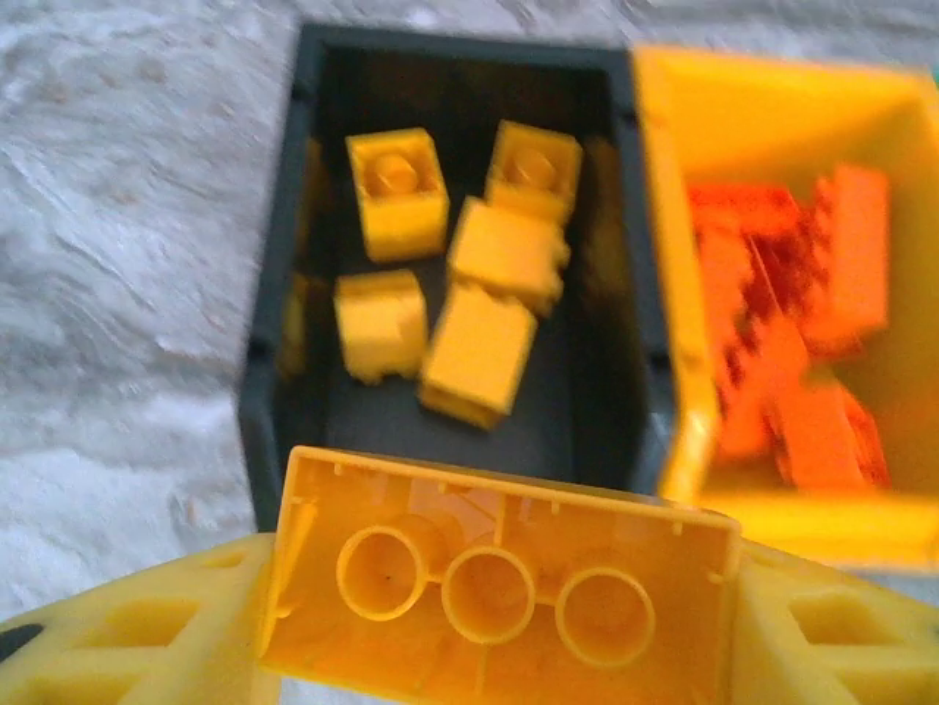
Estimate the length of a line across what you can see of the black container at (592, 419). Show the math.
Real size ~ 11.7 cm
Edges: (260, 280), (651, 242)
Apparent size = sqrt((651 - 260)**2 + (280 - 242)**2) = 393 px
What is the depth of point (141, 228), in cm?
25.1
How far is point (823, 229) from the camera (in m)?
0.219
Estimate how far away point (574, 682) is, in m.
0.078
